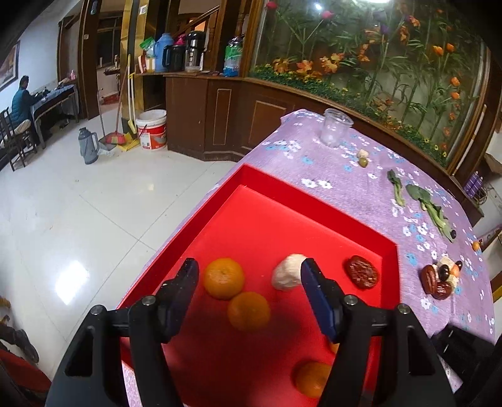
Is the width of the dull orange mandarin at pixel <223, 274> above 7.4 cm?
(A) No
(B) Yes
(A) No
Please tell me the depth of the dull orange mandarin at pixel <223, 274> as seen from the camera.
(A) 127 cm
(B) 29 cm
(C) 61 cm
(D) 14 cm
(D) 14 cm
